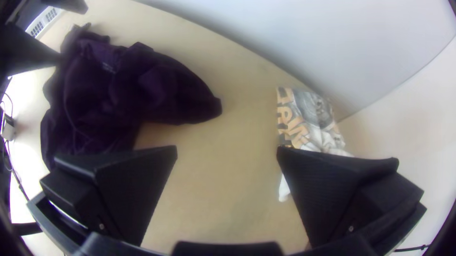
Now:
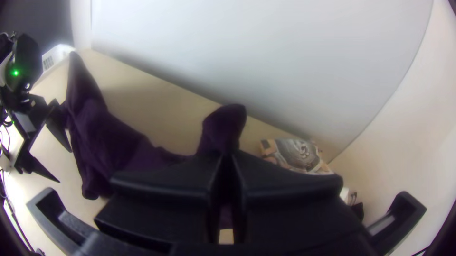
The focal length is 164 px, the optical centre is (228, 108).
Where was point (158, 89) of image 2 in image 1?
[172, 26]
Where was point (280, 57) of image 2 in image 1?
[305, 6]
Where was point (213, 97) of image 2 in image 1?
[228, 37]
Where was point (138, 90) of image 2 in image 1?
[149, 28]
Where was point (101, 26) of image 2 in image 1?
out of view
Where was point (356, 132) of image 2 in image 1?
[368, 100]
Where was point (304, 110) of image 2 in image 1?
[322, 65]
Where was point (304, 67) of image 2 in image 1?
[329, 21]
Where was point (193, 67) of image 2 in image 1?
[209, 5]
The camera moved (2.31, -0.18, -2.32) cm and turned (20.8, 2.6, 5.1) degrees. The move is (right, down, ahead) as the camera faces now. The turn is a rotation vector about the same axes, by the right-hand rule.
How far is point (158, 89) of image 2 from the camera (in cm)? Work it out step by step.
Match in image 1: (172, 26)
Lens distortion: too large to triangulate
Estimated depth ~ 51.0 cm
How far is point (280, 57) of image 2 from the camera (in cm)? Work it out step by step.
Match in image 1: (305, 6)
Lens distortion: too large to triangulate
Estimated depth ~ 55.9 cm
